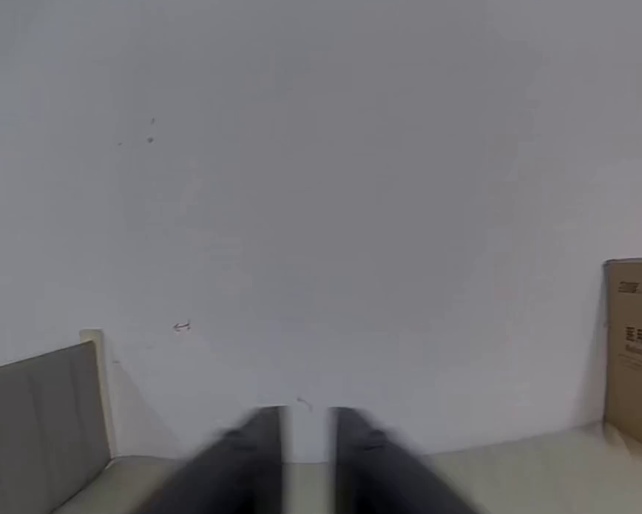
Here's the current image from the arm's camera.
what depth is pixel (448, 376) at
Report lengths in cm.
111.0 cm
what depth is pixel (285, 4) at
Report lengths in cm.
113.6 cm
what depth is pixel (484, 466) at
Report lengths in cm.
95.5 cm
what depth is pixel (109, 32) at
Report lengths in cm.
115.4 cm
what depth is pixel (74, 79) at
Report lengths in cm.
115.3 cm
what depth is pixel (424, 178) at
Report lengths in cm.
111.8 cm
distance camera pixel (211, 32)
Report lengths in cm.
114.2 cm
